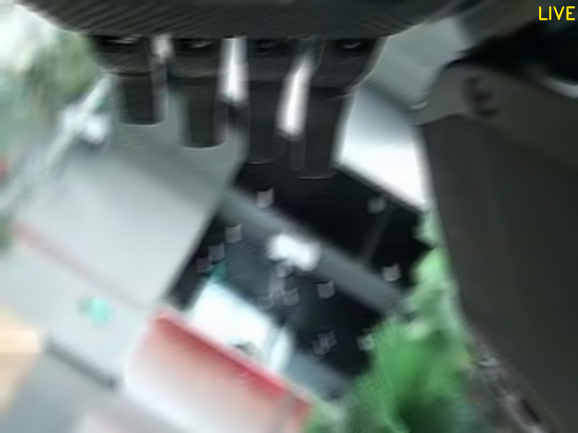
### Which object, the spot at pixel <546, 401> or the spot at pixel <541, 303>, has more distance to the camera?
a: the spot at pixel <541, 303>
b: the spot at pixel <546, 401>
b

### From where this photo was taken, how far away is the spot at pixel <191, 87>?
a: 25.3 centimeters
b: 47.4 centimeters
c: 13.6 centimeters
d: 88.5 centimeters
c

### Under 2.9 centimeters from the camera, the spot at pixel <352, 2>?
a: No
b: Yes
a

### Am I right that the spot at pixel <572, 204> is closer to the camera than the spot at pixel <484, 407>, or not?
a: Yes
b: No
a

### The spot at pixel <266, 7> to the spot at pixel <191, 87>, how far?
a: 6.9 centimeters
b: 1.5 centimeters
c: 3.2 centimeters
a

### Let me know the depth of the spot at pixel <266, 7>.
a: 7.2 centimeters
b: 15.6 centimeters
a

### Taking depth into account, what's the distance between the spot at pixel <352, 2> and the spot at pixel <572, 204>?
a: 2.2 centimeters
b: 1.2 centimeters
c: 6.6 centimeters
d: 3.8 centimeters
d

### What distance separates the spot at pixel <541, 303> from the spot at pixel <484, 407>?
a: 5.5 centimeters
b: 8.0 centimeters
a

